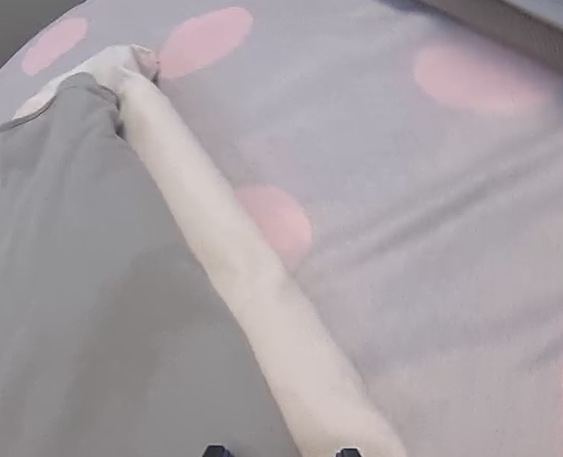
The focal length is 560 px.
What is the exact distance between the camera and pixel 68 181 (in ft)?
0.826

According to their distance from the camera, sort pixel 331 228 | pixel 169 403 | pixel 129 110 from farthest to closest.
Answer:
pixel 129 110, pixel 331 228, pixel 169 403

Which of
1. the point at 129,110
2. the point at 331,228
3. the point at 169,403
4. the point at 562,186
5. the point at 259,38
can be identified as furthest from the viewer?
the point at 259,38

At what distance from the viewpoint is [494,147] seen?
0.222 meters

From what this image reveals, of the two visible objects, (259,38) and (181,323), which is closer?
(181,323)

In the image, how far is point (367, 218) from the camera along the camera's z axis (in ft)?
0.739

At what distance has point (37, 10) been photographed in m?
1.113

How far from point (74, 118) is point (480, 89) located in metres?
0.197

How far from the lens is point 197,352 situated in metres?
0.181

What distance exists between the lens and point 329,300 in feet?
0.692

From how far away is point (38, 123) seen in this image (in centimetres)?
29.4

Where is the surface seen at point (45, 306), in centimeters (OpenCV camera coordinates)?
(-9.7, 2.9, 21.8)

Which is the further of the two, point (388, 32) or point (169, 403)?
point (388, 32)

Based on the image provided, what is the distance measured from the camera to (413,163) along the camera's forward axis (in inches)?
9.14

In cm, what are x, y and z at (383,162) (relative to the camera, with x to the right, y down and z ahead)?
(4.3, -2.9, 23.8)

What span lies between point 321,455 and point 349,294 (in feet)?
0.216

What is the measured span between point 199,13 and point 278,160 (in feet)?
0.553

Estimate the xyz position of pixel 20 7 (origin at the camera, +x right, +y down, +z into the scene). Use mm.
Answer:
(-561, -508, 1090)

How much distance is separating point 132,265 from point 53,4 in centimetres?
114.8

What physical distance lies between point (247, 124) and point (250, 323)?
121 mm

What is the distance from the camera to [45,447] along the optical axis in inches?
7.29

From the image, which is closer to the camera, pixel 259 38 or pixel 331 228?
pixel 331 228

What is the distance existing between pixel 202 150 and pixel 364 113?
0.250 feet
